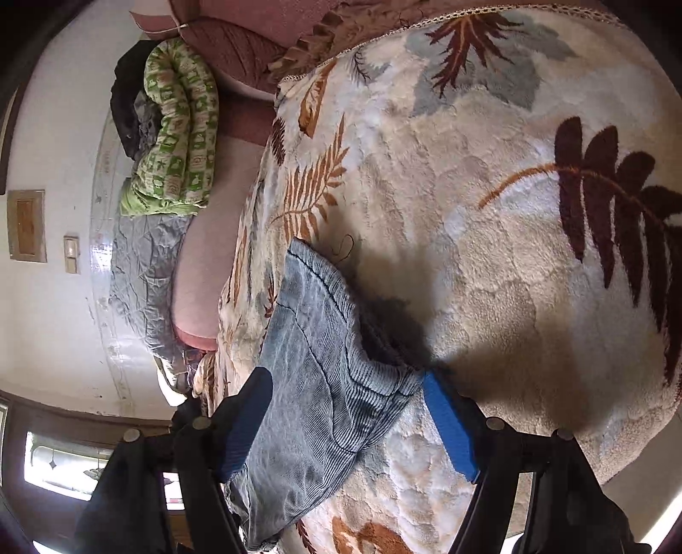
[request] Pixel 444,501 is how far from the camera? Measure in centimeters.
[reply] 9.8cm.
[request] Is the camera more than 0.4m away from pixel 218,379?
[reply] Yes.
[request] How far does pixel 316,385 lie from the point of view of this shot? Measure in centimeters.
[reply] 18.1cm.
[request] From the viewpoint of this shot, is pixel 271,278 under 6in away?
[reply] No.
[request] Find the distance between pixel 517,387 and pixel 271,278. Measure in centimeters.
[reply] 31.1cm.
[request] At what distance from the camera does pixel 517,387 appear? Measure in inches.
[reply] 3.2in.
